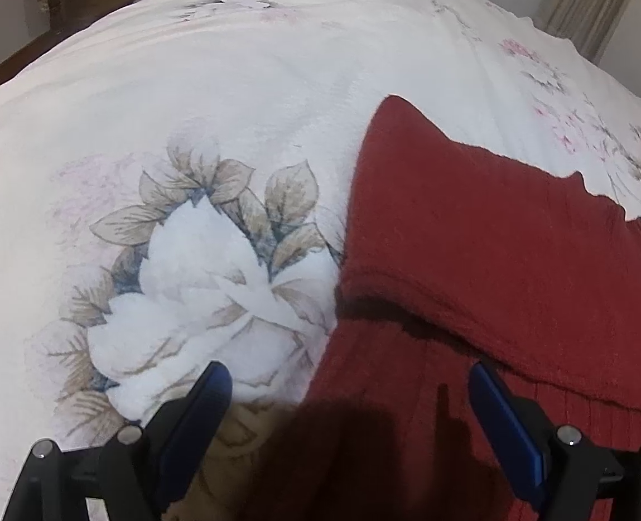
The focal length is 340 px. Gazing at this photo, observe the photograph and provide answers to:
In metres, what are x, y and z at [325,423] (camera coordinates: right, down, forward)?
(0.001, 0.059, 0.115)

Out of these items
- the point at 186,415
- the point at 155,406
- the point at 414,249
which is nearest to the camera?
the point at 186,415

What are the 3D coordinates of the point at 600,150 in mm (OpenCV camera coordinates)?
(418, -176, 372)

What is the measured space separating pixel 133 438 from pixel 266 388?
0.06 meters

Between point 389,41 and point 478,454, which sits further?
point 389,41

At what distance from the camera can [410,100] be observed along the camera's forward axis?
0.30 metres

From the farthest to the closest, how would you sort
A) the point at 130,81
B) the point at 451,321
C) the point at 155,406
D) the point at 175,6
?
1. the point at 175,6
2. the point at 130,81
3. the point at 451,321
4. the point at 155,406

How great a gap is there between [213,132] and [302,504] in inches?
8.18

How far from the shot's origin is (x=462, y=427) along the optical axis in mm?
123

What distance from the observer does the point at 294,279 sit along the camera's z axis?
156 millimetres

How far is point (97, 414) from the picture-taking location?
9.8cm

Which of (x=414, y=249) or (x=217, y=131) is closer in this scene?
(x=414, y=249)

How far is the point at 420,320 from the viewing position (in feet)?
0.49

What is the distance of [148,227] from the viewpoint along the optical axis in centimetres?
14.9

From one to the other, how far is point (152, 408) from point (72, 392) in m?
0.04

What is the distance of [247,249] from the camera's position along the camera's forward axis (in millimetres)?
159

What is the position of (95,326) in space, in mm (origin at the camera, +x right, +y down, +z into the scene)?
(-91, 25, 114)

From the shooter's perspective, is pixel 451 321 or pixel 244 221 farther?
pixel 244 221

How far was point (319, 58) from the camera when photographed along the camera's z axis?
0.32m

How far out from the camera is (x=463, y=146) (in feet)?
0.86

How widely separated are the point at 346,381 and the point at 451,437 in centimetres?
5.1

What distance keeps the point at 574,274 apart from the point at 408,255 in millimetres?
147

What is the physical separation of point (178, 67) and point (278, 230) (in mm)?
218
